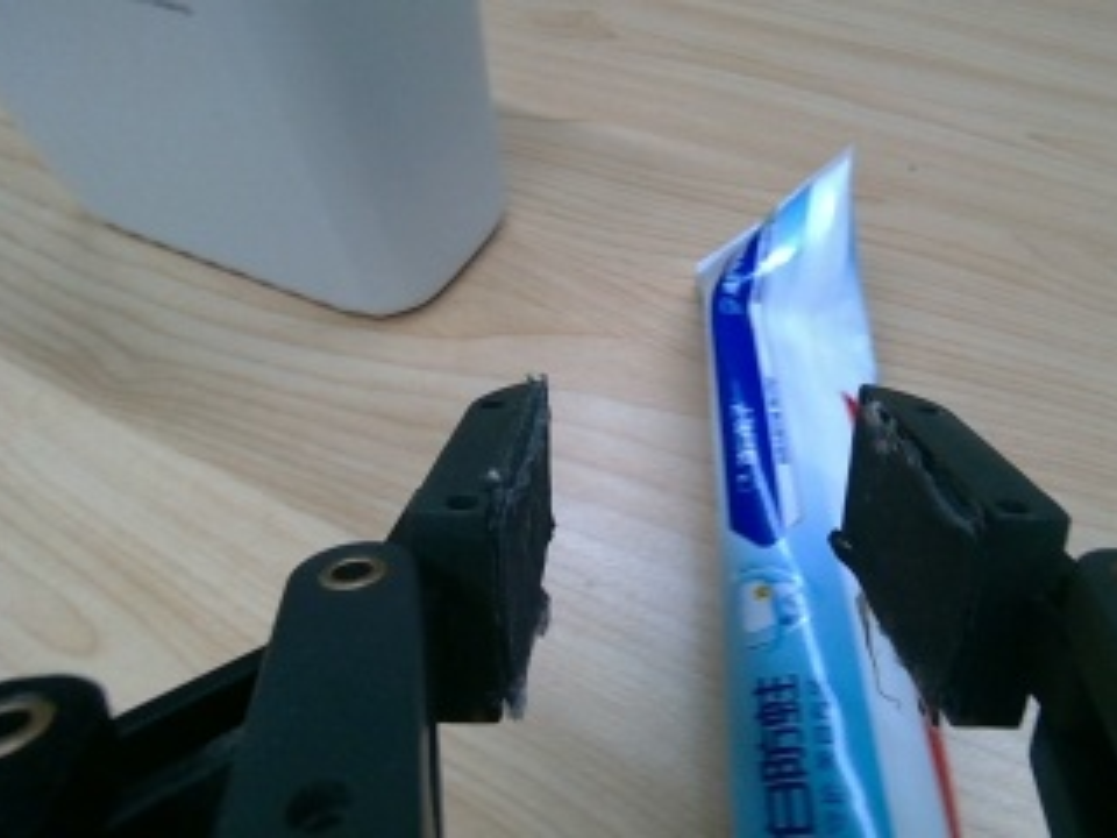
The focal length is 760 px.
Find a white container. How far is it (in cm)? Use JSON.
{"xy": [267, 130], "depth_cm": 17.3}
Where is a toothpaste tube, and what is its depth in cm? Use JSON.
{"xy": [836, 752], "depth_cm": 11.9}
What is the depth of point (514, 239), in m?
0.247
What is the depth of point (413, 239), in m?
0.209
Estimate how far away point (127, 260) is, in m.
0.244
